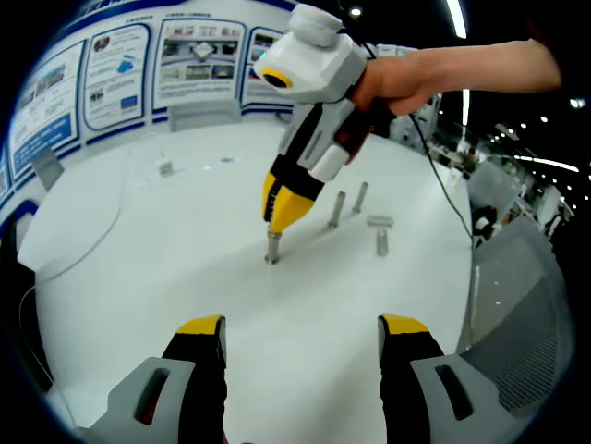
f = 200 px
How far is pixel 410,234 from where the picture was taken?
32.6 cm.

Report the depth value at pixel 161,338.
12.7 cm.

Checking: how far is pixel 284,100 from my camera right now?
227.1 cm.

Estimate the distance between the camera and pixel 153,332.
12.8 cm.

Tell me how far it is between pixel 176,198 and pixel 417,221.
48.7 cm.

